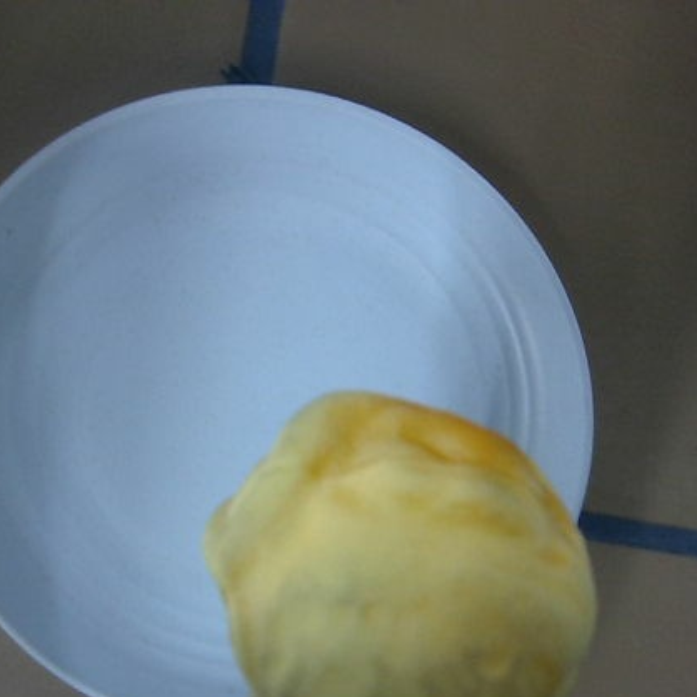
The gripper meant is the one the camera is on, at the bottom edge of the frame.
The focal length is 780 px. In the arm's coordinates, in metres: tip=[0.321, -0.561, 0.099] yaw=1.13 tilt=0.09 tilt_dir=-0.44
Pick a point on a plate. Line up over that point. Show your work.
Plate: pixel (217, 257)
Spot straight below the gripper: (372, 679)
Offset right in the picture ≈ -0.040 m
Offset up in the picture ≈ 0.084 m
Picture right, in the arm's axes = (cos(yaw), sin(yaw)) = (cos(1.13), sin(1.13)) = (0.427, 0.904)
Picture up, in the arm's axes = (-sin(yaw), cos(yaw)) = (-0.904, 0.427)
Move = offset right × picture right + offset up × picture up = -0.040 × (0.427, 0.904) + 0.084 × (-0.904, 0.427) = (-0.093, 0.000) m
New position = tip + move = (0.321, -0.561) + (-0.093, 0.000) = (0.228, -0.561) m
Length of the move = √((-0.093)² + 0.000²) = 0.093 m
Already lined up (within 0.02 m)? 0.093 ≥ 0.02, so no
